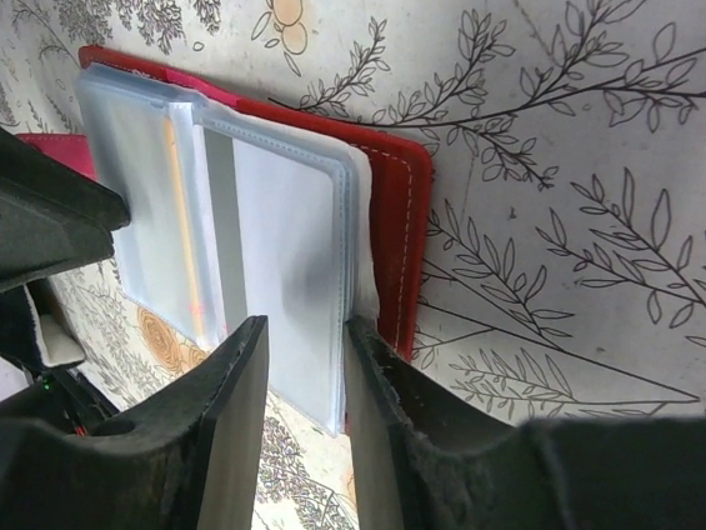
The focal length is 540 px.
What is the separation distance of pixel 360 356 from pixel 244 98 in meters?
0.078

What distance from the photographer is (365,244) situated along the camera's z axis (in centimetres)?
13.2

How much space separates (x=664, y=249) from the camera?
0.095 meters

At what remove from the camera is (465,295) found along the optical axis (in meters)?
0.128

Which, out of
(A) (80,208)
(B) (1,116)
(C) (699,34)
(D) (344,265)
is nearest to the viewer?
(C) (699,34)

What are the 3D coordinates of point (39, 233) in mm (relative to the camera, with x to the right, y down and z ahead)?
(-101, -10, 166)

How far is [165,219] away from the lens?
0.603 ft

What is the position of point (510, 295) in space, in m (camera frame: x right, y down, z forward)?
(0.034, 0.007, 0.120)

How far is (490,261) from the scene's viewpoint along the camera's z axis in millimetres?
119

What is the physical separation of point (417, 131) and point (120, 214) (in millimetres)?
128

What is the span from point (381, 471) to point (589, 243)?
2.33 inches

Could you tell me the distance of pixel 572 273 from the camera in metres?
0.108

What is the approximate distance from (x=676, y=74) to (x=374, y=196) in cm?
6.4

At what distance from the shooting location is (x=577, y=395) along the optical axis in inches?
4.67

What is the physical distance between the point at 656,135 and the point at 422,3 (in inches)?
1.91

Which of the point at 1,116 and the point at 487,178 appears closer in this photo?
the point at 487,178

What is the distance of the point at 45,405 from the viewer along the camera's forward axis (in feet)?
1.413

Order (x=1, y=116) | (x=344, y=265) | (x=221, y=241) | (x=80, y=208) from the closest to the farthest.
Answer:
(x=344, y=265) → (x=221, y=241) → (x=80, y=208) → (x=1, y=116)

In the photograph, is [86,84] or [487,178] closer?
[487,178]

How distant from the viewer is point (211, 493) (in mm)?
67

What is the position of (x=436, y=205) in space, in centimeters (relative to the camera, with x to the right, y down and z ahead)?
(1.8, -1.3, 12.3)

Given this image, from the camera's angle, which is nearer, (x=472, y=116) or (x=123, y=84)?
(x=472, y=116)

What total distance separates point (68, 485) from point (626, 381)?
0.105m
